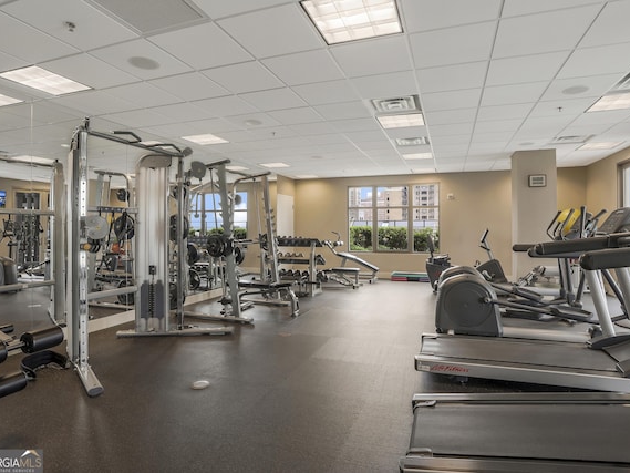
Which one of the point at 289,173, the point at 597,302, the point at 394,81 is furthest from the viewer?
the point at 289,173

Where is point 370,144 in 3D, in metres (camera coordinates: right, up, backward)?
(1.00, 1.66, -6.87)

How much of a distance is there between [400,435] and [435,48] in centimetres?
293

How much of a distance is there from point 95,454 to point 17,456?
1.27 ft

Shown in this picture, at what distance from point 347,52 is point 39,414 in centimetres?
347

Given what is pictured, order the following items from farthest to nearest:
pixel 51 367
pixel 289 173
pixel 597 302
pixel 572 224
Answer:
pixel 289 173 → pixel 572 224 → pixel 51 367 → pixel 597 302

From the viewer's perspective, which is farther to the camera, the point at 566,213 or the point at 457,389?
the point at 566,213

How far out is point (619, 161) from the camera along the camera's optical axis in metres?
7.03

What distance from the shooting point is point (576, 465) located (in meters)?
1.44

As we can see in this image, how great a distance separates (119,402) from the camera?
2.65 m

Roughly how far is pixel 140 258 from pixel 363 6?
3.35 meters

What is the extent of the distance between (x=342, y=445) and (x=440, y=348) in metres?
1.31

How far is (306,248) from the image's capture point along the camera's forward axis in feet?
36.6

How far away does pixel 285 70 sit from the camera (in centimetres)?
366

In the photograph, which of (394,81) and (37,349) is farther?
(394,81)

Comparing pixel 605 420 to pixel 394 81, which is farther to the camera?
pixel 394 81

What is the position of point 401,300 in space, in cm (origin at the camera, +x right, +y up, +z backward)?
(150, -111, -657)

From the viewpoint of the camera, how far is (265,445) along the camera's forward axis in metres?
2.07

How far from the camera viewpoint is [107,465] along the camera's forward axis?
6.30 ft

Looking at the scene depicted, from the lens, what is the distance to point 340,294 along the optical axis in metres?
7.29

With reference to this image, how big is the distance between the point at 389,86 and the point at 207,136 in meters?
3.43

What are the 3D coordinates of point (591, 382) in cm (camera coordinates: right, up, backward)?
(176, -93, -238)

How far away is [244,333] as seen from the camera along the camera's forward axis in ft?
14.6
